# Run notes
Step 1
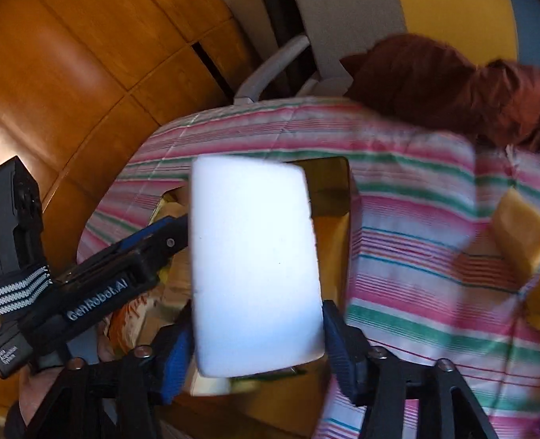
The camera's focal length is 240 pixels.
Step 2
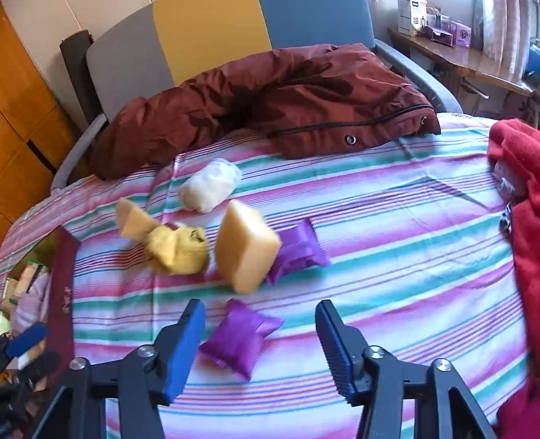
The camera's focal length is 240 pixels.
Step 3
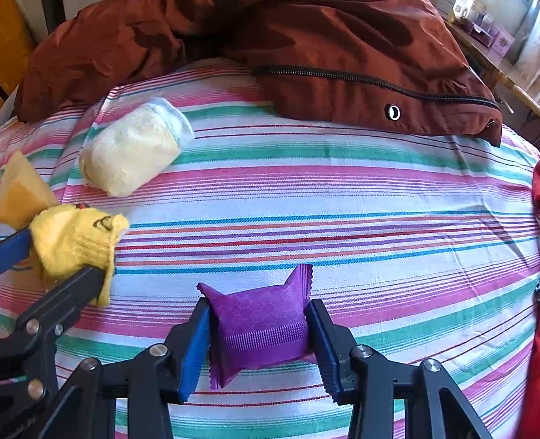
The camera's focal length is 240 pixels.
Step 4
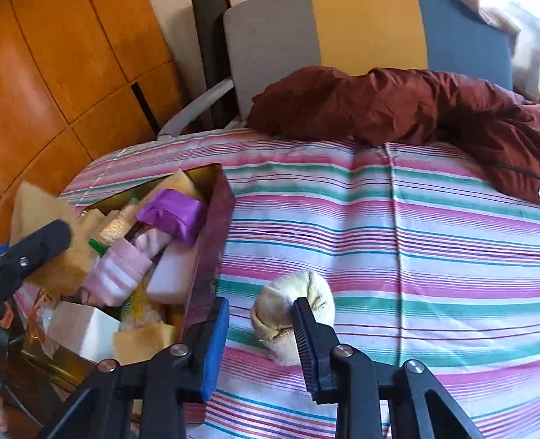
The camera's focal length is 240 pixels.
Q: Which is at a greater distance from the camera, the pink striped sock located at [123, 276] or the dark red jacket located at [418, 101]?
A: the dark red jacket
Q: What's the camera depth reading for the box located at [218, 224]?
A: 9.1 inches
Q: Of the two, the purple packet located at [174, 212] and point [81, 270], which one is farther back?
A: the purple packet located at [174, 212]
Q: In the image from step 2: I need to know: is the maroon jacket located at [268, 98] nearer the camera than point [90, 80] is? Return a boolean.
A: true
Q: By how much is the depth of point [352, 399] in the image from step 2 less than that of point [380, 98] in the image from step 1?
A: 8.9 inches
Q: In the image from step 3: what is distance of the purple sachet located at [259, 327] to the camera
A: 3.7 inches
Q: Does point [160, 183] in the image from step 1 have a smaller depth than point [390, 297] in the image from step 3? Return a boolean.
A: false
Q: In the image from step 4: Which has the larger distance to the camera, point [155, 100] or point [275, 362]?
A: point [155, 100]
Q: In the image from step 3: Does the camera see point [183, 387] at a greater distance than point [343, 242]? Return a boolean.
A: false
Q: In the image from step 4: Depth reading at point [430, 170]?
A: 10.6 inches
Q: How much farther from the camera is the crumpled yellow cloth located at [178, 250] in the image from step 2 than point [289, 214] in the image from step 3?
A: 2.9 inches
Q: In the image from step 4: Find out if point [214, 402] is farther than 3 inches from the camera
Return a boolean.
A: true
